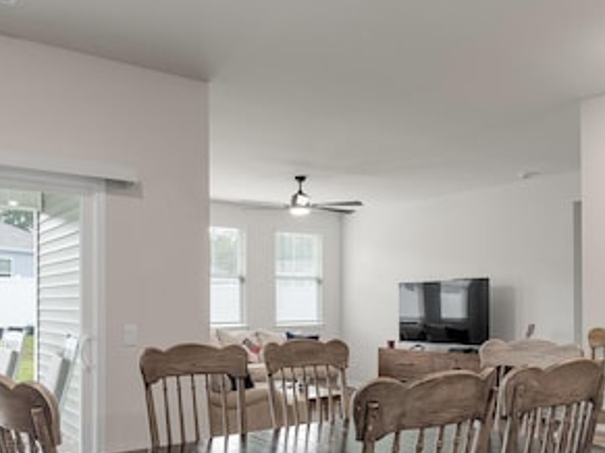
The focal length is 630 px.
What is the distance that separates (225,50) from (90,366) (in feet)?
6.44

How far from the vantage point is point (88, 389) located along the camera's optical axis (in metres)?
3.54

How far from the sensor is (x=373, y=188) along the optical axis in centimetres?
789

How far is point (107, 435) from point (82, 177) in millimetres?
1482

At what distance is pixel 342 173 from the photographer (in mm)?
7019

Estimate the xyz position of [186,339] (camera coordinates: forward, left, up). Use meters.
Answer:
(3.88, 0.73, -0.71)

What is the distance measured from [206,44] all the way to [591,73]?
92.7 inches

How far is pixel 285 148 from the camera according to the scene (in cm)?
592

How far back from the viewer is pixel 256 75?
4.13 m

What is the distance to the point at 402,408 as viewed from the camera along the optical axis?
1355 mm

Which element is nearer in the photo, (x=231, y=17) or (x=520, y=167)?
(x=231, y=17)

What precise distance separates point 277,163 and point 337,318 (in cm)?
386

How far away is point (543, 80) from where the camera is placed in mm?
4235

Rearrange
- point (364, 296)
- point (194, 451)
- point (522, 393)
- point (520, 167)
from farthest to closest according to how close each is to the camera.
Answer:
point (364, 296) > point (520, 167) > point (194, 451) > point (522, 393)

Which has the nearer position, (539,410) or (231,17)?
(539,410)

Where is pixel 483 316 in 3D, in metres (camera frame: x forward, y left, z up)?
(7.41, -2.10, -1.08)

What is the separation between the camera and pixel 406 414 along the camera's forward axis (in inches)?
53.7

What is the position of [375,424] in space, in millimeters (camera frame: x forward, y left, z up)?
(1297, -152, -418)

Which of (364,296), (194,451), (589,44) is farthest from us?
(364,296)

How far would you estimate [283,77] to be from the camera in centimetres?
419

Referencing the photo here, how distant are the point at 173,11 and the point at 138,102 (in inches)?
31.6

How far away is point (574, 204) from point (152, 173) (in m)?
4.83
